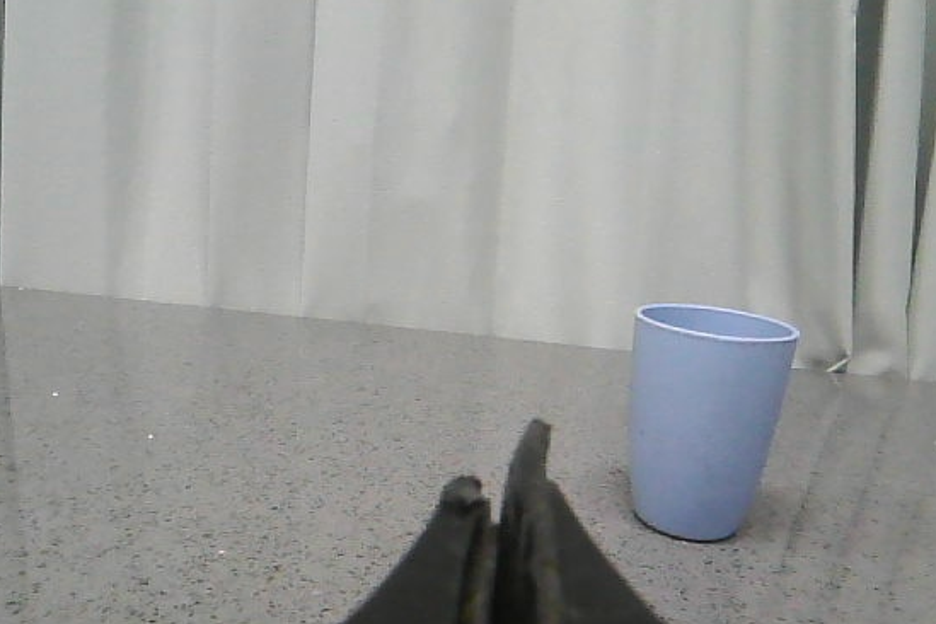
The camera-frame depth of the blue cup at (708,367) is 14.9 inches.
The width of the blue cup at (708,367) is 2.6 inches.
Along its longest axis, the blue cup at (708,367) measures 4.8 inches.
